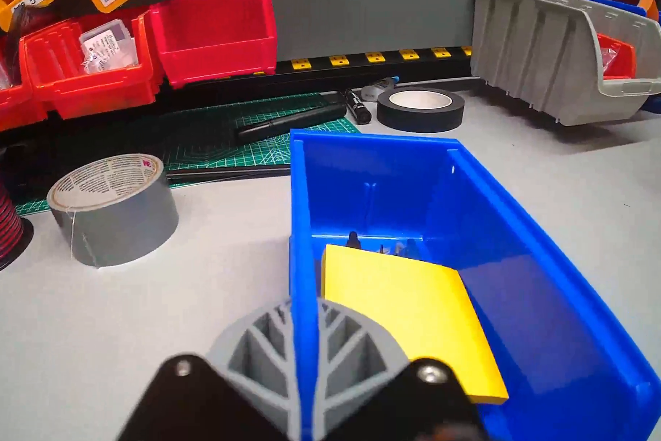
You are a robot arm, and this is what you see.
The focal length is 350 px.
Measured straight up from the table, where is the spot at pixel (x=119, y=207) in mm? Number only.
45
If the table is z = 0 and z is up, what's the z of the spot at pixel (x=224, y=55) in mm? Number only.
112
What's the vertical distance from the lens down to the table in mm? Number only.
167
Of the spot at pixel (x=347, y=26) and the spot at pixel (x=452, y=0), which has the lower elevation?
spot at pixel (x=347, y=26)
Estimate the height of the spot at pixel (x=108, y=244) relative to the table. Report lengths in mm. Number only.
19
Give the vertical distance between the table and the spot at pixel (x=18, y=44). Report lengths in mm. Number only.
151
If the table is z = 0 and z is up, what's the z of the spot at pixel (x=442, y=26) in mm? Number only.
103
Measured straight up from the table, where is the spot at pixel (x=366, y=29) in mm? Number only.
104
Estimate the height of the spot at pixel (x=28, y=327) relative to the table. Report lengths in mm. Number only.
0
